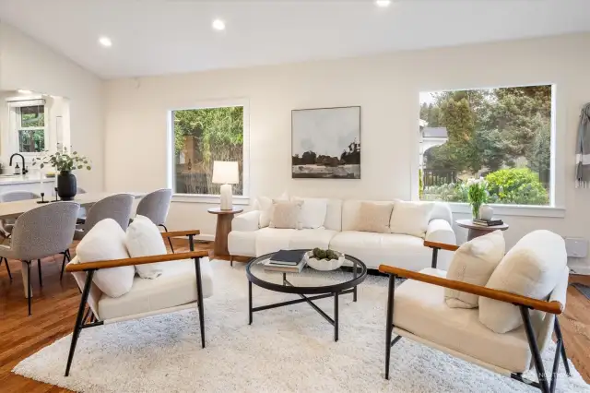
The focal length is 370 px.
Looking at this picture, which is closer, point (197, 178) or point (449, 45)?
point (449, 45)

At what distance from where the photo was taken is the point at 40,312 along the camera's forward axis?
3.01 m

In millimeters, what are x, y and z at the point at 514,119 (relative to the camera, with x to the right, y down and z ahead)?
(2597, -909, 4355)

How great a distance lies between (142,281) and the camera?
240cm

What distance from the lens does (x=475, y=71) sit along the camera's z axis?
434cm

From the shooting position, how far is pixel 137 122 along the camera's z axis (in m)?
6.02

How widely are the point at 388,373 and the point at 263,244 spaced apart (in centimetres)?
223

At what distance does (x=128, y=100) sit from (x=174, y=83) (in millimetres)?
913

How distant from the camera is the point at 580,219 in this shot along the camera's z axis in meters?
4.05

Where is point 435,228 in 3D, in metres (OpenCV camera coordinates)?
(1.42, 0.32, 3.71)

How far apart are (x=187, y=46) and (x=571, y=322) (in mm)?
5099

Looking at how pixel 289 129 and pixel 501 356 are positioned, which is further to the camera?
pixel 289 129

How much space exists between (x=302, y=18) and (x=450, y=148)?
2371mm

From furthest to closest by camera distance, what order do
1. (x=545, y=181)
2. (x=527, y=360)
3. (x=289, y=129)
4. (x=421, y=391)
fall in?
1. (x=289, y=129)
2. (x=545, y=181)
3. (x=421, y=391)
4. (x=527, y=360)

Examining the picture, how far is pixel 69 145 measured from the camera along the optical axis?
5.71 m

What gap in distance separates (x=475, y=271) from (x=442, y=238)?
175 centimetres

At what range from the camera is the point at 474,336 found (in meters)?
1.77

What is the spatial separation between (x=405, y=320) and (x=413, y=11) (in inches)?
126

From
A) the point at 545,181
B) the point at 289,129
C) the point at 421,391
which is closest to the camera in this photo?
the point at 421,391

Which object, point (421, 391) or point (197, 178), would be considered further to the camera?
point (197, 178)

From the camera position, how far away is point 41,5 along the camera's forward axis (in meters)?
4.39

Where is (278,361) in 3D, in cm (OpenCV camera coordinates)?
(-10, 101, 225)

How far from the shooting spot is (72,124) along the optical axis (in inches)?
225
